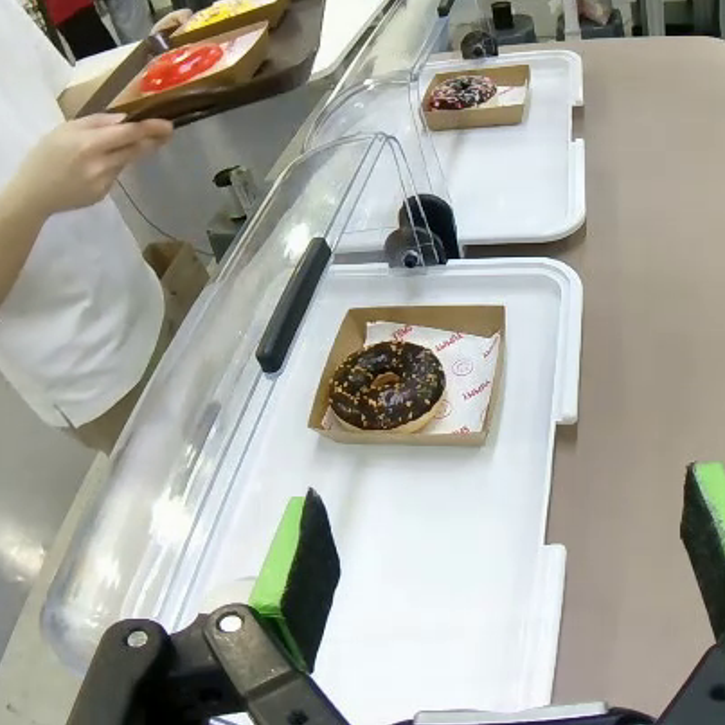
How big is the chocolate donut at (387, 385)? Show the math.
Physical size ≈ 9.1 cm
Edge pixels: (330, 385), (443, 388)
Size in pixels = √((443 - 330)² + (388 - 385)²) = 113 px
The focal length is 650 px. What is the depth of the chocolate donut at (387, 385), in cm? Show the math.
Distance = focal length · physical size / size in pixels = 650 · 9.1 / 113 = 52.3 cm
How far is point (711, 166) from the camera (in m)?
0.698
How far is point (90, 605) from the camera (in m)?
0.260
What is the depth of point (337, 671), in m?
0.368
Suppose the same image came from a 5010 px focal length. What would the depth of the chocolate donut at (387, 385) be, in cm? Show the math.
Distance = focal length · physical size / size in pixels = 5010 · 9.1 / 113 = 403.5 cm
